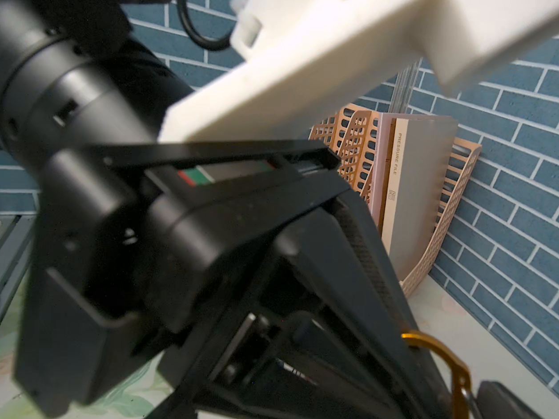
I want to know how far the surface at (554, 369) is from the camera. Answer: The camera is 0.414 meters from the surface at (554, 369).
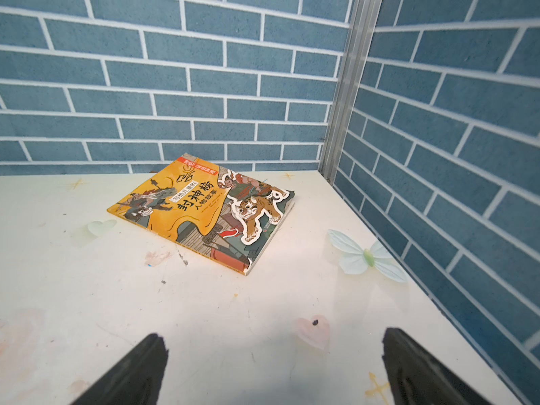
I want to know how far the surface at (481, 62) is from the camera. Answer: The camera is 0.259 meters from the surface at (481, 62).
